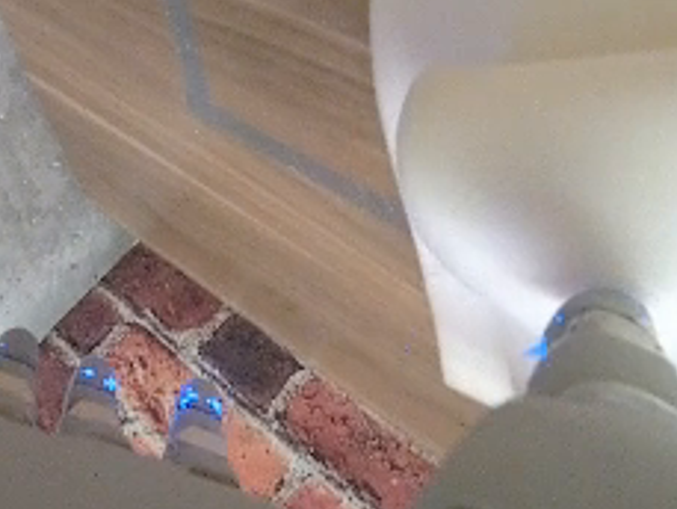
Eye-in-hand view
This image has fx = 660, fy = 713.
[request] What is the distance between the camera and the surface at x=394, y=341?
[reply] 45.7 cm.
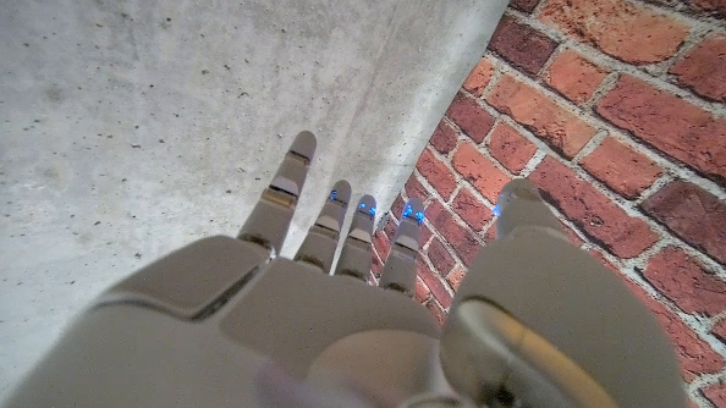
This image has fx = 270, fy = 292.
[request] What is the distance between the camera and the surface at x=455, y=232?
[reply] 61.3 cm.
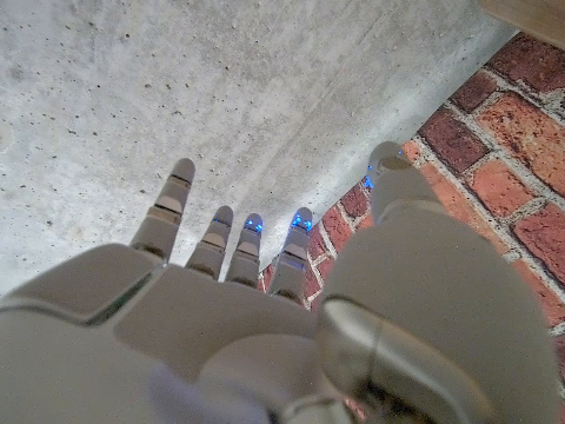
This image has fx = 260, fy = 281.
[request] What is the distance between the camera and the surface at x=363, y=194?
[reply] 60.3 cm.
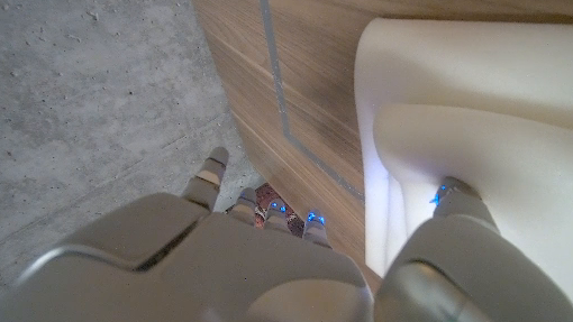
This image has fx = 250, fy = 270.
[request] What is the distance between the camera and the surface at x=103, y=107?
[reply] 43.9 cm.
